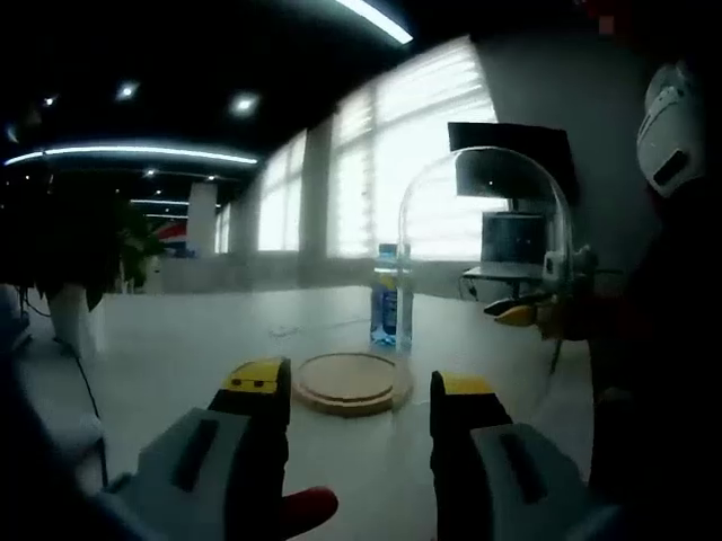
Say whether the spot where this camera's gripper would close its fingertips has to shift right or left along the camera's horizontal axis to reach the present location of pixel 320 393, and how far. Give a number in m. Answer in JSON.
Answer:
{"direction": "left", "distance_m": 0.056}

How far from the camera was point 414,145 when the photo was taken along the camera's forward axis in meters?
1.641

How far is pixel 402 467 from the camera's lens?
0.512ft

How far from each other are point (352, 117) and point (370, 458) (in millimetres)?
2611

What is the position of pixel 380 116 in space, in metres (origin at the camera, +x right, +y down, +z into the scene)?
(0.111, -1.344, 1.870)

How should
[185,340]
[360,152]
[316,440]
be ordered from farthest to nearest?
1. [360,152]
2. [185,340]
3. [316,440]

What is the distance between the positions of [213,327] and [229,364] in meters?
0.246

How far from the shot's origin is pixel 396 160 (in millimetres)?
1780

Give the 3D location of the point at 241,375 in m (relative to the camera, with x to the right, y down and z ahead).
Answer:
(-0.055, 0.048, 0.085)

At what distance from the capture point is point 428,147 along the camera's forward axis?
155.6 centimetres

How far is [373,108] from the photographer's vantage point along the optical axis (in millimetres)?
1918

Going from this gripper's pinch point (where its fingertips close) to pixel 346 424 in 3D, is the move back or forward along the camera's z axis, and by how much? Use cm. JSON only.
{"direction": "forward", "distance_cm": 10.3}

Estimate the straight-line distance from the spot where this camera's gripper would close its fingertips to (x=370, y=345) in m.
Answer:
0.410

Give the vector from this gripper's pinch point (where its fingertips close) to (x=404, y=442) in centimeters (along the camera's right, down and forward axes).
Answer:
(4.0, 13.2, 7.0)

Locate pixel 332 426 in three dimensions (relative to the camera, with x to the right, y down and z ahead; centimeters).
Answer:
(-4.1, 18.2, 22.2)

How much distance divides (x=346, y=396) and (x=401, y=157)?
1.819 meters

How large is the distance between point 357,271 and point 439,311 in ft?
4.716

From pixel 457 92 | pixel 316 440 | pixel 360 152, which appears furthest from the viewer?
pixel 360 152

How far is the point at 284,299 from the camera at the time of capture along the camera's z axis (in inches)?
38.27

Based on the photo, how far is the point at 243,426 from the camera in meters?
0.055

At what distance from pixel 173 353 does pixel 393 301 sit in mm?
481

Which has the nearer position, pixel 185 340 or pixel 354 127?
pixel 185 340

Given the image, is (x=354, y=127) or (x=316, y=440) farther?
(x=354, y=127)

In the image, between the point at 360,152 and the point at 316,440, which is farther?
the point at 360,152

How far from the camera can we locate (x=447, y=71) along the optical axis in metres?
1.338

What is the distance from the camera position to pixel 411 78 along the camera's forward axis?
1592 mm

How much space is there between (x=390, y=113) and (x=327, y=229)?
4.339 ft
